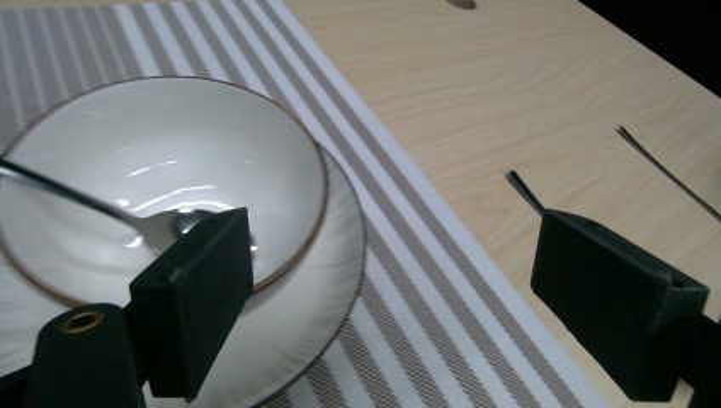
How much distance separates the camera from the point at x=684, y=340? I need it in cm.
6.6 cm

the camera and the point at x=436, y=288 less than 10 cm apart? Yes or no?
no

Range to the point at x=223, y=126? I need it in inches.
7.0 in

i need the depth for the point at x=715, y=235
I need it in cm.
31.9 cm

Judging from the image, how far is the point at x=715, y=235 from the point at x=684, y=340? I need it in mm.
356 mm

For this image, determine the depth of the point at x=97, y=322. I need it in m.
0.061 m

